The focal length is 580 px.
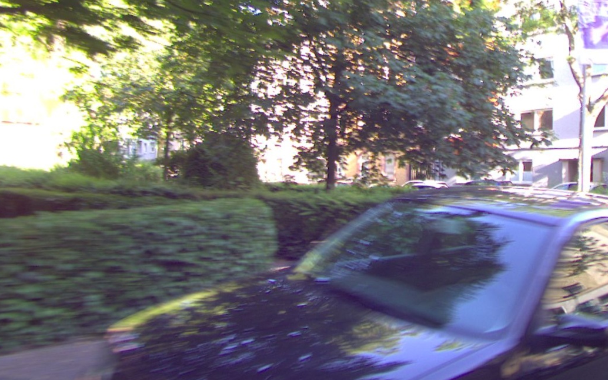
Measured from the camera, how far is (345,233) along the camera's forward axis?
3.46 meters

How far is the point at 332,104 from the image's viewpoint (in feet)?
47.7

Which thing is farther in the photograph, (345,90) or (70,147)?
(70,147)

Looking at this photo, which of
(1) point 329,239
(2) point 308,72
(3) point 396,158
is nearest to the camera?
(1) point 329,239

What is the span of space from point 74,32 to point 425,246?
20.1 ft

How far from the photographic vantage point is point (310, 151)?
18.4 metres

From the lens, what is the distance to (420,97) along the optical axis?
380 inches

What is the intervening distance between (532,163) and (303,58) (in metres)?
24.9

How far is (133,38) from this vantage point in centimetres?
793

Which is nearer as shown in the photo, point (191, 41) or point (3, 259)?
point (3, 259)

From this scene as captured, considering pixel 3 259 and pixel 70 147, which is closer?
pixel 3 259

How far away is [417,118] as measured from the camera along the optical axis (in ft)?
34.5

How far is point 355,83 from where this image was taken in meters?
10.00

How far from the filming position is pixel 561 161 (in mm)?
30373

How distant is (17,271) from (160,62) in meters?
11.6

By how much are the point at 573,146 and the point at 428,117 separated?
77.7ft

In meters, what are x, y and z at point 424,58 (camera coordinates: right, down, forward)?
(2.63, -2.73, 12.40)

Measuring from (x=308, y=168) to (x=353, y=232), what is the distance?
1618 cm

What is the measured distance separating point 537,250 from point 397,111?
268 inches

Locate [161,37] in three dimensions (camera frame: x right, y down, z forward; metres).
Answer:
(-1.85, -1.94, 7.95)

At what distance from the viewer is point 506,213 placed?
2.74 metres

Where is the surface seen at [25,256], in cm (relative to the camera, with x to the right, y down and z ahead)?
(-208, 48, 465)

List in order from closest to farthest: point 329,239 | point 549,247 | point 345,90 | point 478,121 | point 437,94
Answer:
point 329,239, point 549,247, point 437,94, point 345,90, point 478,121
